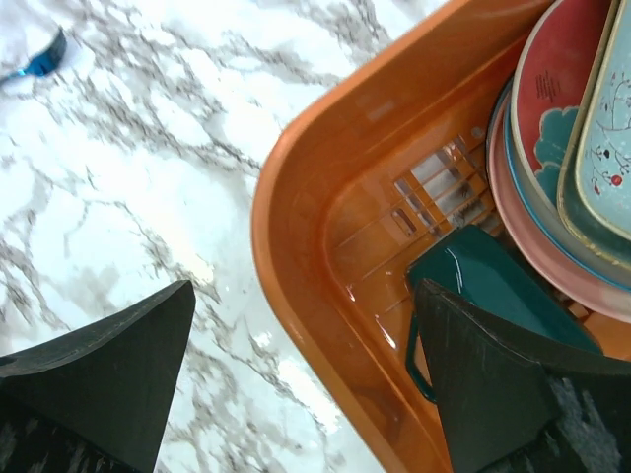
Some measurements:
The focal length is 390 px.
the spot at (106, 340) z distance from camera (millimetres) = 90
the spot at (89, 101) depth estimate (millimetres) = 367
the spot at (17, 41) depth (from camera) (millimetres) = 377
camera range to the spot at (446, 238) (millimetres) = 259
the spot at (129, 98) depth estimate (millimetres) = 364
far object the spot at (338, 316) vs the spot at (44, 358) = spot at (338, 316)
